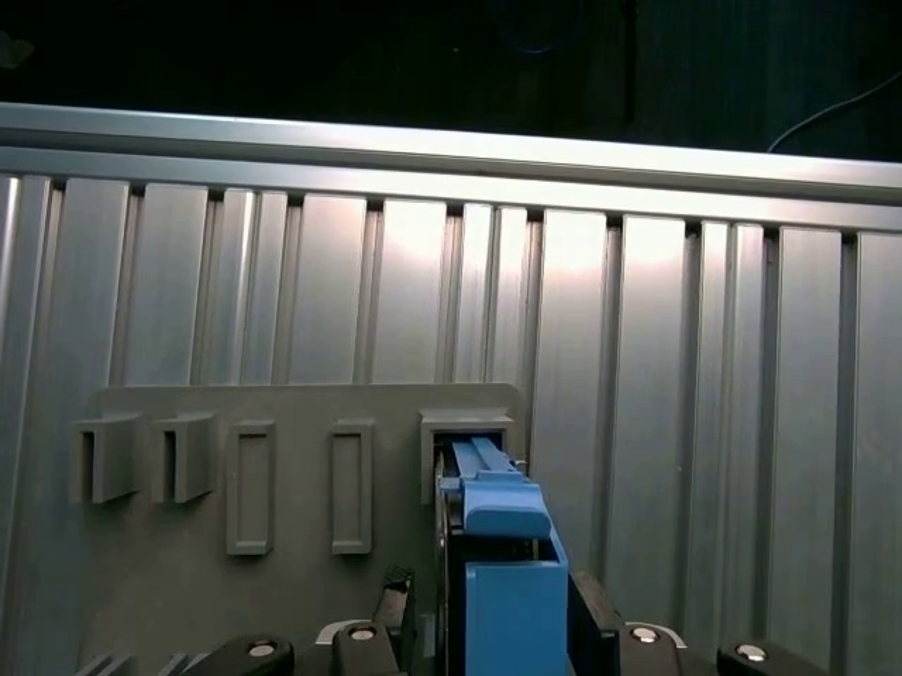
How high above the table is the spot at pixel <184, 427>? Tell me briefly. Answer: Measured up from the table, the spot at pixel <184, 427> is at 2.7 cm.
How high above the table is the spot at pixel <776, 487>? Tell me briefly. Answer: The spot at pixel <776, 487> is 0.0 cm above the table.
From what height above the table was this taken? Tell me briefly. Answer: The camera is 27.1 cm above the table.
